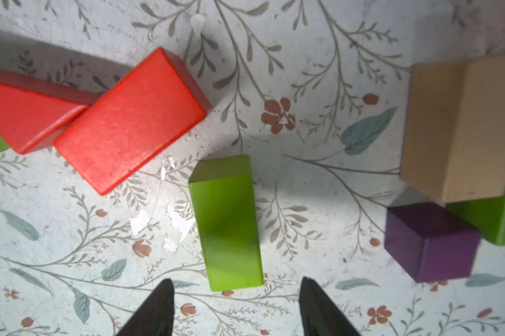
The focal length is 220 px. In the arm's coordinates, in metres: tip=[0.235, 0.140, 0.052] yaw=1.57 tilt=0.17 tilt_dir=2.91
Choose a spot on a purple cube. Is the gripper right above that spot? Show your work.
Purple cube: at (430, 243)
Spot straight below the gripper: (240, 265)
Offset right in the image ≈ 0.097 m
Offset up in the image ≈ 0.010 m
Image right, in the arm's axes = (cos(yaw), sin(yaw)) = (cos(1.57), sin(1.57)) = (0.001, 1.000)
Image up, in the arm's axes = (-sin(yaw), cos(yaw)) = (-1.000, 0.001)
Move = offset right × image right + offset up × image up = 0.097 × (0.001, 1.000) + 0.010 × (-1.000, 0.001) = (-0.010, 0.097) m
Goal = tip + move = (0.235, 0.140) + (-0.010, 0.097) = (0.225, 0.237) m
Distance to move = √((-0.010)² + 0.097²) = 0.098 m
Lined up (within 0.02 m)? 0.098 ≥ 0.02, so no
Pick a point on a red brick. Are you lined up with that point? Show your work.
Red brick: at (131, 119)
Spot straight below the gripper: (240, 265)
Offset right in the image ≈ -0.044 m
Offset up in the image ≈ 0.068 m
Image right, in the arm's axes = (cos(yaw), sin(yaw)) = (cos(1.57), sin(1.57)) = (0.001, 1.000)
Image up, in the arm's axes = (-sin(yaw), cos(yaw)) = (-1.000, 0.001)
Move = offset right × image right + offset up × image up = -0.044 × (0.001, 1.000) + 0.068 × (-1.000, 0.001) = (-0.068, -0.044) m
Goal = tip + move = (0.235, 0.140) + (-0.068, -0.044) = (0.167, 0.096) m
Distance to move = √((-0.068)² + (-0.044)²) = 0.081 m
Lined up (within 0.02 m)? 0.081 ≥ 0.02, so no
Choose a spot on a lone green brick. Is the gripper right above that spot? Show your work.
Lone green brick: at (225, 223)
Spot straight below the gripper: (240, 265)
Offset right in the image ≈ -0.007 m
Offset up in the image ≈ 0.023 m
Image right, in the arm's axes = (cos(yaw), sin(yaw)) = (cos(1.57), sin(1.57)) = (0.001, 1.000)
Image up, in the arm's axes = (-sin(yaw), cos(yaw)) = (-1.000, 0.001)
Move = offset right × image right + offset up × image up = -0.007 × (0.001, 1.000) + 0.023 × (-1.000, 0.001) = (-0.023, -0.007) m
Goal = tip + move = (0.235, 0.140) + (-0.023, -0.007) = (0.212, 0.133) m
Distance to move = √((-0.023)² + (-0.007)²) = 0.024 m
Lined up (within 0.02 m)? 0.024 ≥ 0.02, so no
